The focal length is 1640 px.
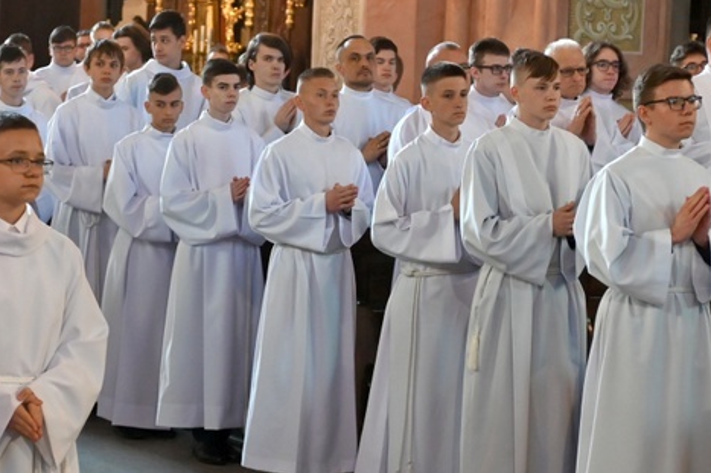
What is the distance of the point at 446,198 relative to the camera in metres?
7.15

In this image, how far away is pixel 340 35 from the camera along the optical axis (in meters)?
12.4

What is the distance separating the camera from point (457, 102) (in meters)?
7.13

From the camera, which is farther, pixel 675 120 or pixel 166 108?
pixel 166 108

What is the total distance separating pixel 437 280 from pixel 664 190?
4.53 ft

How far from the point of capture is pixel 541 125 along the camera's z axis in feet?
21.9

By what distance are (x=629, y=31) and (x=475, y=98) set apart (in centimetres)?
295

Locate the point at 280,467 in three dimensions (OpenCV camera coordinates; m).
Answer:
(-0.34, 1.06, 7.52)

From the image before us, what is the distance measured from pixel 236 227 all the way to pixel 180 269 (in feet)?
1.40

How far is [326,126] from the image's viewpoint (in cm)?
784

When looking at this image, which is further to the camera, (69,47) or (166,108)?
(69,47)

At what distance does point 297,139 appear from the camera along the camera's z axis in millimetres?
7795

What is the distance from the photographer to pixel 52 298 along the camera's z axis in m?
4.62

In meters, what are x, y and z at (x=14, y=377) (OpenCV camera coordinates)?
(-0.94, 0.39, 4.54)

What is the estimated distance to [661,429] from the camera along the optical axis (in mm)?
5885

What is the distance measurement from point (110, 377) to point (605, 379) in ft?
13.0

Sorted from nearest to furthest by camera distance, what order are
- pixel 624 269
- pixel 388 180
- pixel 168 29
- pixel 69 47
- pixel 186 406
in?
pixel 624 269
pixel 388 180
pixel 186 406
pixel 168 29
pixel 69 47

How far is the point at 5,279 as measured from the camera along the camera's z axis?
455 cm

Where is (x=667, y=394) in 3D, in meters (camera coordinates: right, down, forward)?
(1.12, 0.57, 5.89)

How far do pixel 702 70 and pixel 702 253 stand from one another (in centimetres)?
284

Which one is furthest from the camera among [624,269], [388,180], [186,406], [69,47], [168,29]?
[69,47]

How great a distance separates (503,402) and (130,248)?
3121 millimetres
